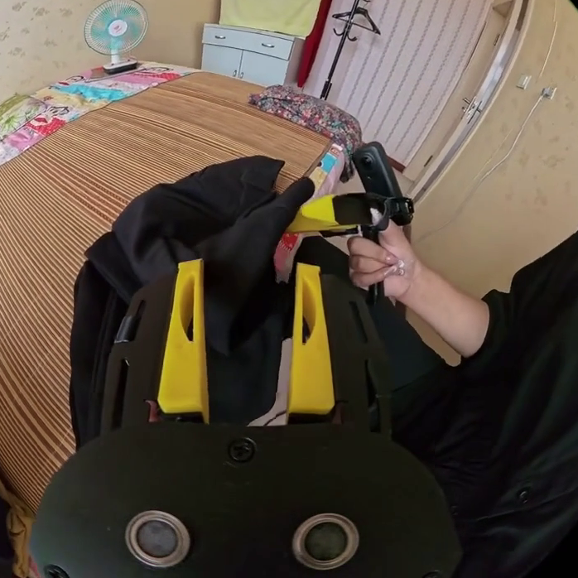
- distance from the surface at (267, 79) to the surface at (185, 101): 176.2 cm
- direct distance the surface at (407, 166)–the surface at (224, 146): 317.6 cm
- the surface at (153, 163) depth value: 54.5 cm
